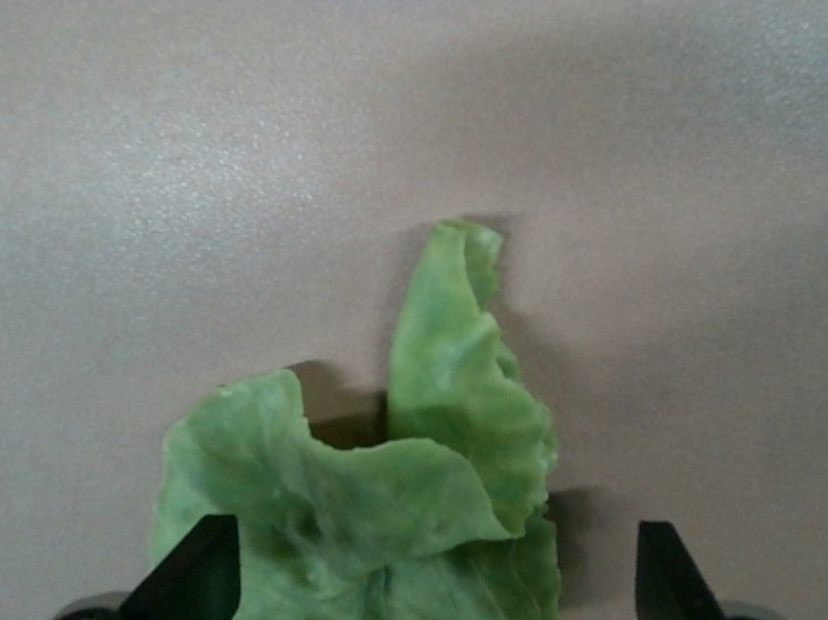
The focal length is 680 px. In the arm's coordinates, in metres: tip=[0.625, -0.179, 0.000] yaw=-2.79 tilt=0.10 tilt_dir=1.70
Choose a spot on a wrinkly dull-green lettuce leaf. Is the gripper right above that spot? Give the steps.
Wrinkly dull-green lettuce leaf: at (400, 556)
Where the gripper would land: (439, 553)
Offset right in the picture ≈ -0.007 m
Offset up in the picture ≈ 0.007 m
Picture right, in the arm's axes = (cos(yaw), sin(yaw)) = (cos(-2.79), sin(-2.79)) = (-0.939, -0.344)
Picture up, in the arm's axes = (-sin(yaw), cos(yaw)) = (0.344, -0.939)
Move = offset right × picture right + offset up × picture up = -0.007 × (-0.939, -0.344) + 0.007 × (0.344, -0.939) = (0.009, -0.004) m
Goal = tip + move = (0.625, -0.179) + (0.009, -0.004) = (0.634, -0.183) m
Distance to move = √(0.009² + (-0.004)²) = 0.010 m
Lined up (within 0.02 m)? 0.010 < 0.02, so yes
